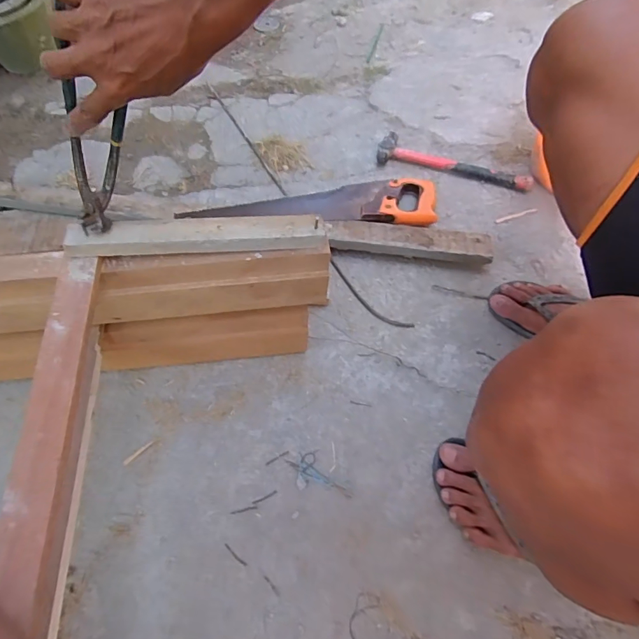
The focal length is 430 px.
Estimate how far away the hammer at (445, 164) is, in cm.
92.1
